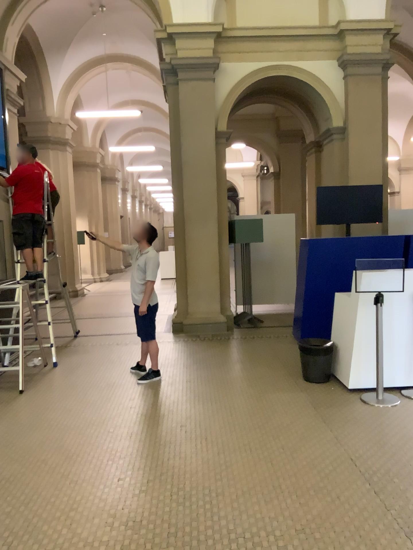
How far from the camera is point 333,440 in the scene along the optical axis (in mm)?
3414

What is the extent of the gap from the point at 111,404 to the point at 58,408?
1.59ft

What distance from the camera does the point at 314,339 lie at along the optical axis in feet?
15.9

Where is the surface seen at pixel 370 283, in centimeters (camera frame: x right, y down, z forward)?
(155, 10, 440)

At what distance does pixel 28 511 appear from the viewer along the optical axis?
2678mm

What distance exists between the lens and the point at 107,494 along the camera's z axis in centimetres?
281

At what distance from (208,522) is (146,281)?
276cm

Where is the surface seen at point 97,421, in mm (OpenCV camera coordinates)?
(-942, 1260, 3924)

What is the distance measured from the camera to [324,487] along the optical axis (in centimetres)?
280

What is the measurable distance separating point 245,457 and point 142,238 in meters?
2.52

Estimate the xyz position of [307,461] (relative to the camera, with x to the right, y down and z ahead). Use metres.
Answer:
(0.68, 1.27, 3.11)

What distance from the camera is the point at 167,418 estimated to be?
3.92 meters

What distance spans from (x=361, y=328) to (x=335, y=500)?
1.91m

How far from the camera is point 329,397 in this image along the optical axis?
4309mm

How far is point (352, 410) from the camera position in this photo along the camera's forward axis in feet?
13.1

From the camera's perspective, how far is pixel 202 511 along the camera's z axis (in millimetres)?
2605

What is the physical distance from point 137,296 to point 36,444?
6.12 feet
